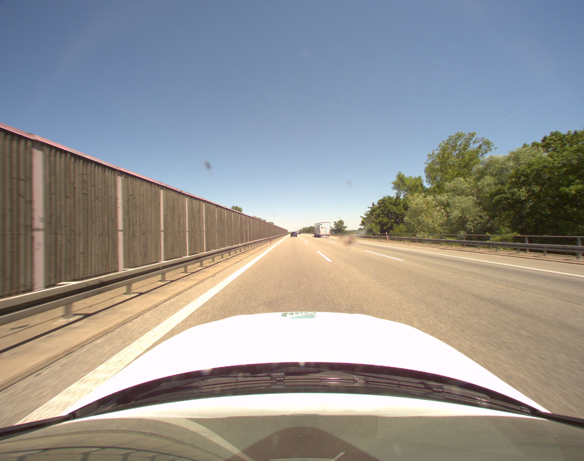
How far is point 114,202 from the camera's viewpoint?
6.15 meters

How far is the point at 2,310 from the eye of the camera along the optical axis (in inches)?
102

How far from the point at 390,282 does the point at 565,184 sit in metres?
21.4

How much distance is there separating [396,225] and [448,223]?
38.6 ft

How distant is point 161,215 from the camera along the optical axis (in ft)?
27.2

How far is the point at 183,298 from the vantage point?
16.8 ft

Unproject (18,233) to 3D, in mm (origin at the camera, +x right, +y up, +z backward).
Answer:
(-5053, -87, -3982)

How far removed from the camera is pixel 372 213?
54.1 metres

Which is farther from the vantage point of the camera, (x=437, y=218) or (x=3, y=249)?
(x=437, y=218)

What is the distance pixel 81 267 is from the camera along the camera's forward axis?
5141 millimetres

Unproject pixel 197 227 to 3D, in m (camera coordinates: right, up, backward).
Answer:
(-5.16, 0.10, -11.43)

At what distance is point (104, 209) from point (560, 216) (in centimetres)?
2941

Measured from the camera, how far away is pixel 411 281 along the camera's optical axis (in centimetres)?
645

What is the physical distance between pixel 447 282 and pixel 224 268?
7.85 metres

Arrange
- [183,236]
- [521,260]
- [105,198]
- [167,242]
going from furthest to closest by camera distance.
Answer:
[521,260], [183,236], [167,242], [105,198]

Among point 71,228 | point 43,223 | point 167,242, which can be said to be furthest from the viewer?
point 167,242

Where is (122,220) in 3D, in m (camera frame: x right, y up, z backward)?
(-5.11, 0.25, -6.42)

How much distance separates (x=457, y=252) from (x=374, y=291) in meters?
13.3

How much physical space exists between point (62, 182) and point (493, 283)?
1111 cm

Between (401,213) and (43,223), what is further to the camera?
(401,213)

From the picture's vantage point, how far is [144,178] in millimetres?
7374

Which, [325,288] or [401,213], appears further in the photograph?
[401,213]

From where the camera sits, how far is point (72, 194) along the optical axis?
4.99 metres
